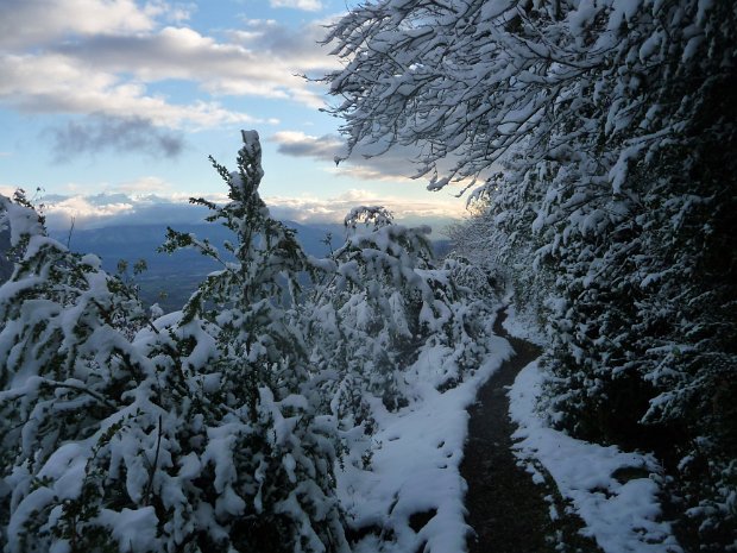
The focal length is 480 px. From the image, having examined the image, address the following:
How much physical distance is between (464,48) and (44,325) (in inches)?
200

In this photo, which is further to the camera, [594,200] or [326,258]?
[594,200]

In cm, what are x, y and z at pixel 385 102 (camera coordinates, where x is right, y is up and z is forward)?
(19, 190, 530)

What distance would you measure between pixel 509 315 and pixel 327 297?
94.2 ft

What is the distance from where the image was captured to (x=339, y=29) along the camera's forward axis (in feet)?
21.9

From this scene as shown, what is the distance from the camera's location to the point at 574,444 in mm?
7953

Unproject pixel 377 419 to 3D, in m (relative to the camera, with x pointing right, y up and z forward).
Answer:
(0.27, -4.24, 14.39)

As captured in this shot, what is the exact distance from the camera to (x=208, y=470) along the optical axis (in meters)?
3.41

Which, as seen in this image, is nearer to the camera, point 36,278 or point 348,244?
point 36,278

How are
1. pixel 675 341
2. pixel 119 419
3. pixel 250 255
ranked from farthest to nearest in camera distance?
pixel 675 341 > pixel 250 255 > pixel 119 419

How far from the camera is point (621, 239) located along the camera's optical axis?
673 centimetres

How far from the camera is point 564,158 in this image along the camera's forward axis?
18.5 ft

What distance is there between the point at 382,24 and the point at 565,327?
5343 mm

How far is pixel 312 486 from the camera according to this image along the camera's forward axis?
3545 millimetres

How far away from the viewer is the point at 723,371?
4.36 meters

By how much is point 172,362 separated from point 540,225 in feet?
16.3

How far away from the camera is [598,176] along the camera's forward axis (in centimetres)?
551

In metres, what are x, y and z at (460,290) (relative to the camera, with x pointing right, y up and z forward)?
(0.97, -0.15, 5.07)

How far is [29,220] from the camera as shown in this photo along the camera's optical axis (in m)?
3.49

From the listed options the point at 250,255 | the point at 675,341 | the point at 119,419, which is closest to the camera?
the point at 119,419

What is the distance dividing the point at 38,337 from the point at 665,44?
482cm

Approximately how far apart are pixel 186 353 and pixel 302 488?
149 centimetres

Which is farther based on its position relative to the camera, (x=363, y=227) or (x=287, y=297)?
(x=363, y=227)
